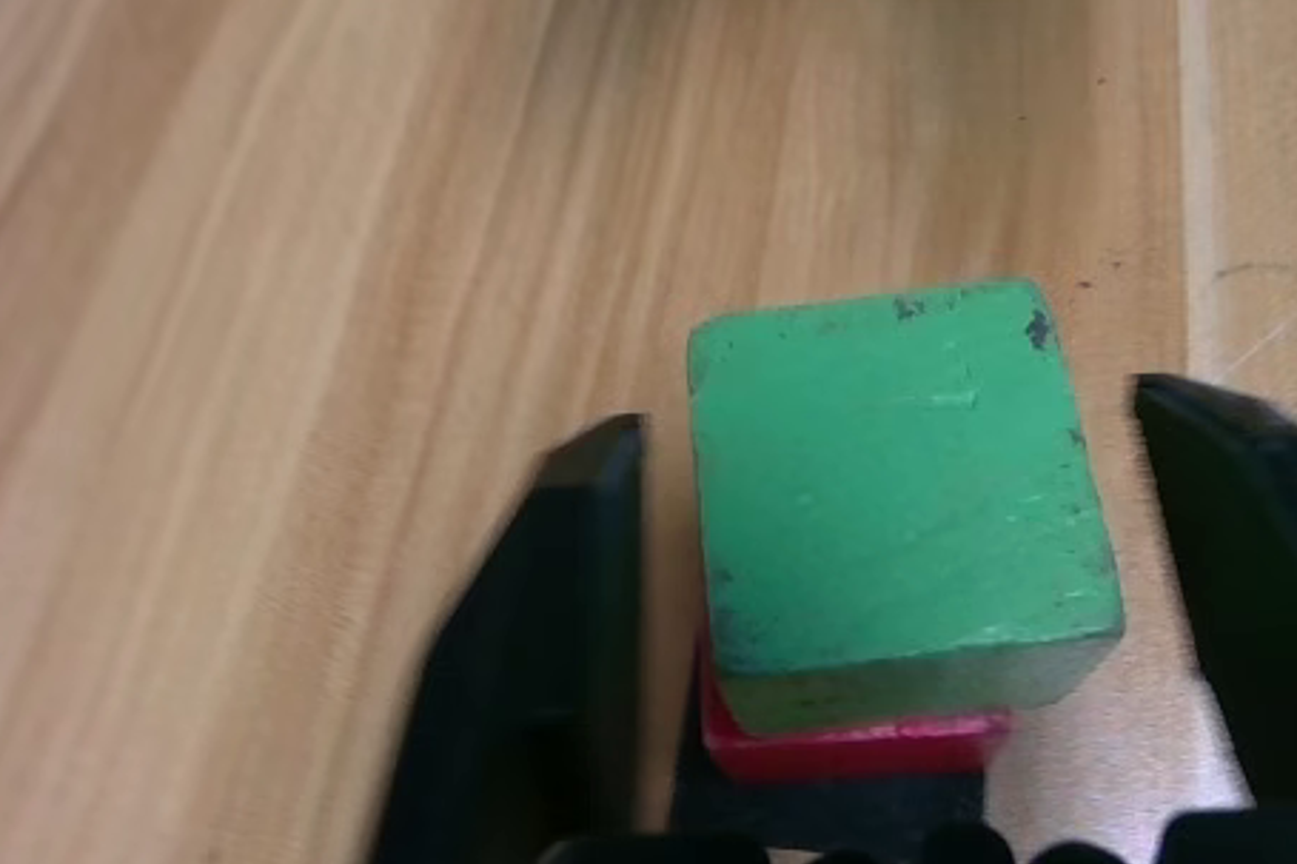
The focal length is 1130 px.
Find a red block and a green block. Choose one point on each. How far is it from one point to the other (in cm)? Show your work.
Red block: at (916, 742), depth ≈ 15.3 cm
Green block: at (910, 557), depth ≈ 12.3 cm
Offset in the image plane ≈ 3.0 cm
Depth offset = 15.3 - 12.3 = 3.0 cm
Straight-line distance = sqrt(offset in the image plane^2 + depth offset^2) = sqrt(3.0^2 + 3.0^2) = 4.2 cm
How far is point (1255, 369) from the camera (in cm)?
20.5
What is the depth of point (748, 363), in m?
0.135
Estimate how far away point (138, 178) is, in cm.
23.4
